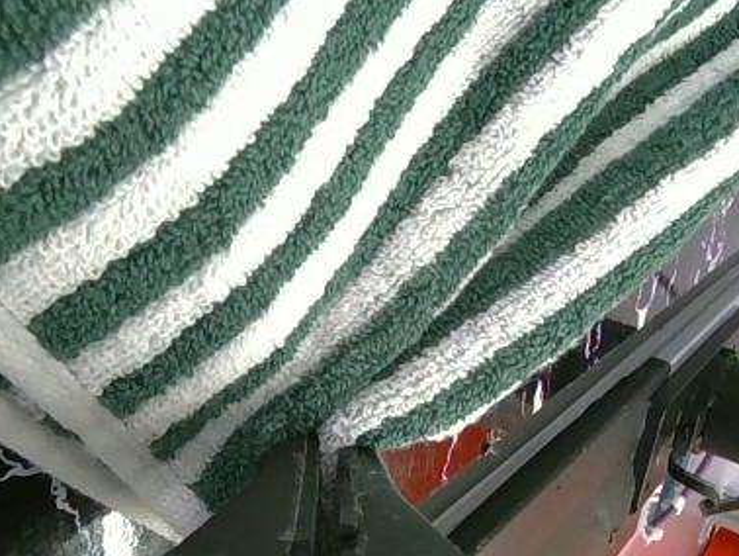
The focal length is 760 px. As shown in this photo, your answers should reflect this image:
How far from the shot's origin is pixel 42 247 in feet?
0.278

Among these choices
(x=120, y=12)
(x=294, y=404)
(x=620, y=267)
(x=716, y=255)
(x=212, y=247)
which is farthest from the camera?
(x=716, y=255)

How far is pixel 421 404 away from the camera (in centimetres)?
13.2

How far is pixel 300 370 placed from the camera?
0.413 ft

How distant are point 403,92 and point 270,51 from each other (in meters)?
0.032

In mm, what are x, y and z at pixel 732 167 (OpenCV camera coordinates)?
(76, -23, 164)

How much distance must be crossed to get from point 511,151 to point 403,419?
50mm

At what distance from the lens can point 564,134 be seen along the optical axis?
14.1cm

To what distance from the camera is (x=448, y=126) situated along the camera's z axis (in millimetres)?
135

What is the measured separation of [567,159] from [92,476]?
0.108 metres

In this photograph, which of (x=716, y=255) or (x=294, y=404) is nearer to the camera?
(x=294, y=404)

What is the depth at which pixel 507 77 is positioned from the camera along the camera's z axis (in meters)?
0.137

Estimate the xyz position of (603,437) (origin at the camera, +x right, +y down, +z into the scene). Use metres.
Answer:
(0.106, 0.073, 0.346)

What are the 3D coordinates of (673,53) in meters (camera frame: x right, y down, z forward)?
(0.066, -0.048, 0.171)

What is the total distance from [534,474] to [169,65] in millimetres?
250

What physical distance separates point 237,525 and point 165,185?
4.2 centimetres

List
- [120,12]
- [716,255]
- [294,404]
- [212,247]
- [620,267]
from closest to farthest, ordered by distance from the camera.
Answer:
[120,12] → [212,247] → [294,404] → [620,267] → [716,255]

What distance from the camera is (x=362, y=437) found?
12.9 centimetres

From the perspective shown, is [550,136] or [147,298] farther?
[550,136]

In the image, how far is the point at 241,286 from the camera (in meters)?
0.108

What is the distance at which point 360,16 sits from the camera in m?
0.111

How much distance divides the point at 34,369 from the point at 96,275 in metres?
0.014
